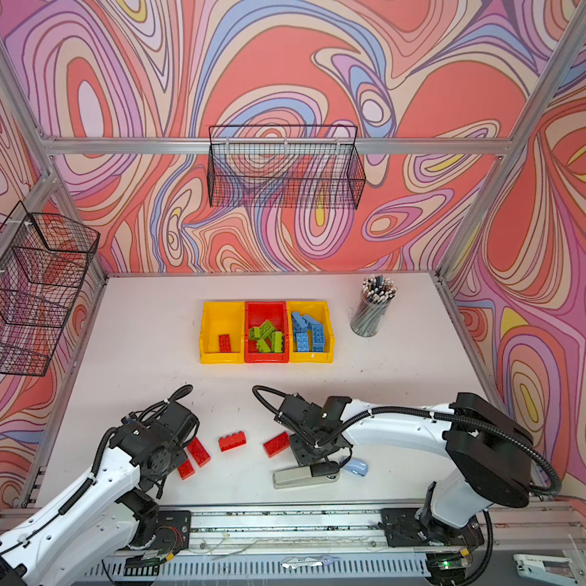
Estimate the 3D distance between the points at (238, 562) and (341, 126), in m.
1.04
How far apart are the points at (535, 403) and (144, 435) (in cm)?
90.8
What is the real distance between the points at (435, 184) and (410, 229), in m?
0.16
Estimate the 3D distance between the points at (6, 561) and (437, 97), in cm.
117.0
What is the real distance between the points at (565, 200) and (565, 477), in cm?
61.0
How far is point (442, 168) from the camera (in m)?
1.00
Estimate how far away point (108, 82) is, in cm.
83.9
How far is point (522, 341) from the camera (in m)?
0.91
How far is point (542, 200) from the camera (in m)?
0.85
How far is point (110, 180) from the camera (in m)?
1.02
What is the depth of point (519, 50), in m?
0.80
